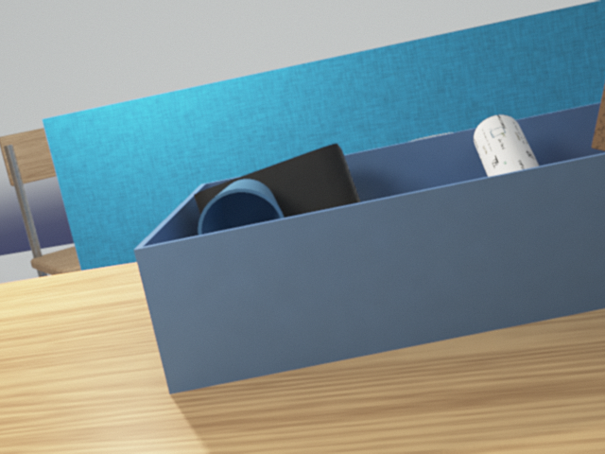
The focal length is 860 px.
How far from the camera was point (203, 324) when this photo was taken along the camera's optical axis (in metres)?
0.67

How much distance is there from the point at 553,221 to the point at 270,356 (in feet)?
0.80

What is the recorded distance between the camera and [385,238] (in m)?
0.66

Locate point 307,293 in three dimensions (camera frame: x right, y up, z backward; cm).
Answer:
(0.4, -5.2, -66.8)

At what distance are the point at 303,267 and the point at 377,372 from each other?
3.88 inches

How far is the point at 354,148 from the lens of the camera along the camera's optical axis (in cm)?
154.7

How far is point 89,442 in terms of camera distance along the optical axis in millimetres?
619

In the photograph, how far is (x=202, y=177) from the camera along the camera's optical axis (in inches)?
64.28

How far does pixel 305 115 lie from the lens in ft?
5.11

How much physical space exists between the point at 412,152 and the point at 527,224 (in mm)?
397

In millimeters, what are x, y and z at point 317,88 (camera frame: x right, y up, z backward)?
(26, 249, -1540)

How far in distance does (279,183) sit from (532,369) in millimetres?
332

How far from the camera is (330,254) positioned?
0.66 metres

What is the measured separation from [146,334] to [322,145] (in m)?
0.75

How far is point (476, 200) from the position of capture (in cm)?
65.3

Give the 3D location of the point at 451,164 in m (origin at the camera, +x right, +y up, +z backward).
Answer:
(0.182, 0.077, -1.043)

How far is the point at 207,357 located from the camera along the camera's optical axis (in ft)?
2.23

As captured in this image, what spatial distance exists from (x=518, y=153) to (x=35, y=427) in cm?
54.3
